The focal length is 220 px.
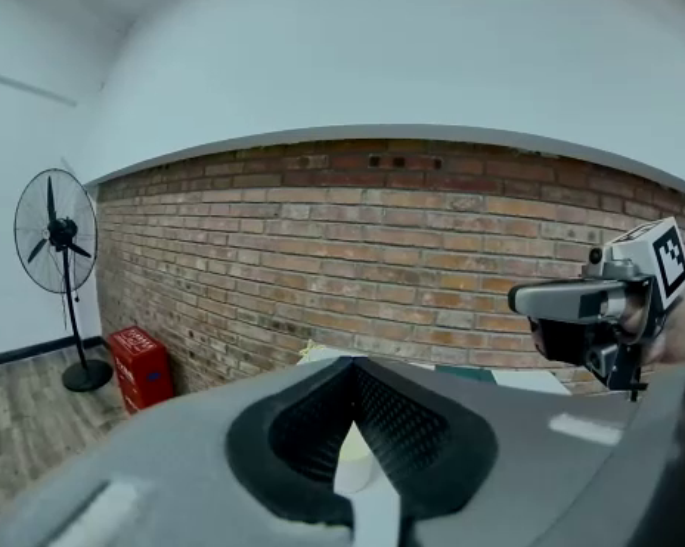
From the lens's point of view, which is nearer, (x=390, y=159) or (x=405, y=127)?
(x=405, y=127)

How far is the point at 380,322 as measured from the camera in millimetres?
690

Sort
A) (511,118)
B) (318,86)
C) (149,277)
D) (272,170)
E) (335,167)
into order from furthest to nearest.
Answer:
(149,277), (272,170), (335,167), (318,86), (511,118)

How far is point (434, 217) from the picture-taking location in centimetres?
60.7

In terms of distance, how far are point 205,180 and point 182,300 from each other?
0.58 m

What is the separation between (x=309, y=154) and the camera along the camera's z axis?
68.9cm

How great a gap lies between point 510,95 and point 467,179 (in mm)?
262

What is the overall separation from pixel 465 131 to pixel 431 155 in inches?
5.39

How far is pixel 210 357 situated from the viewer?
0.94 metres

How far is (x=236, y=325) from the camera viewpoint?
2.817 ft

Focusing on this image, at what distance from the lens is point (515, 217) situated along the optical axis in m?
0.54

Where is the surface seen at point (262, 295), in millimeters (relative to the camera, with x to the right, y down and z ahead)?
(-298, 85, 804)

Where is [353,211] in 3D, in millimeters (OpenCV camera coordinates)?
(34, -193, 673)

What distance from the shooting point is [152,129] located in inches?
29.31

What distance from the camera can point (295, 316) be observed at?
771 millimetres

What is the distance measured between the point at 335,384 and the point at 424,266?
599 mm

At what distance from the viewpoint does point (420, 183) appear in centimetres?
60.6

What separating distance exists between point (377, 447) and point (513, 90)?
741 millimetres

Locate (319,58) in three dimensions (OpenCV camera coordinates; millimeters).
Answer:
(-74, -650, 497)

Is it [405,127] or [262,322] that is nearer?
[405,127]

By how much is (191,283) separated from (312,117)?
874mm

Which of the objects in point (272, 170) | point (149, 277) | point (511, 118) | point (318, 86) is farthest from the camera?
point (149, 277)
